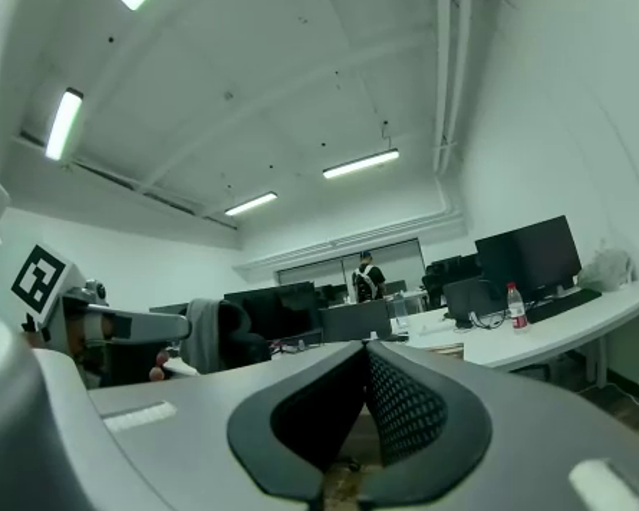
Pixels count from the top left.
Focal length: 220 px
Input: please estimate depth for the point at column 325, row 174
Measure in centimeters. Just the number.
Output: 316.4
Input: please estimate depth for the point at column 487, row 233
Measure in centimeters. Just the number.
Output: 261.6
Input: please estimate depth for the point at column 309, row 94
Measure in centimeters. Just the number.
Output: 234.8
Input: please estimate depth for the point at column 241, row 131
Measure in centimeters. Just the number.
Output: 287.7
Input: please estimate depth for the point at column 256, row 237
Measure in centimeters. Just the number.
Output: 563.3
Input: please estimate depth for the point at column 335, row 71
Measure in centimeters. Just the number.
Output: 189.8
